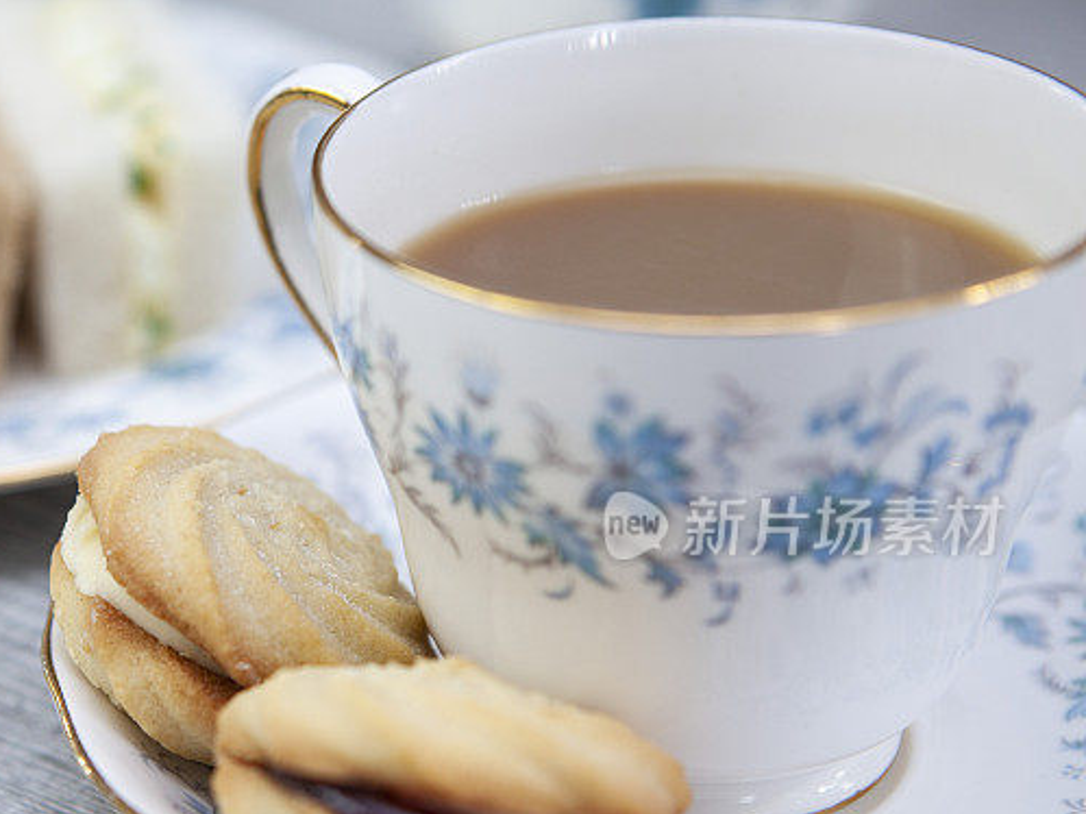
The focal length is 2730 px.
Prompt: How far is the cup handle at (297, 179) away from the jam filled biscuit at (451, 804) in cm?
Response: 11.8cm

